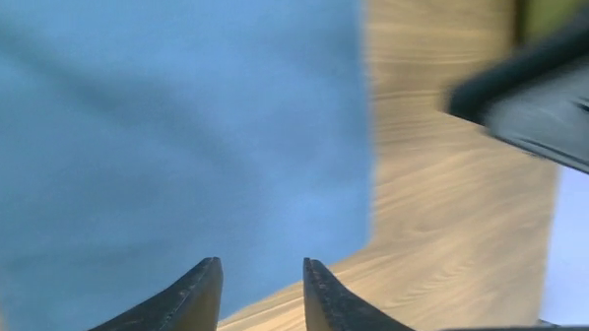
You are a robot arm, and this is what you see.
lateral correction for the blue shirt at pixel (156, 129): left
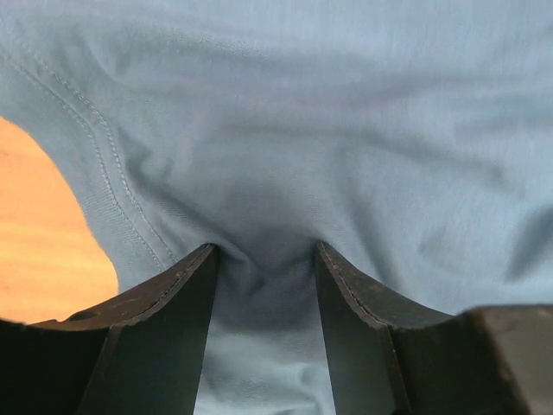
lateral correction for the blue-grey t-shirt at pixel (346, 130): right
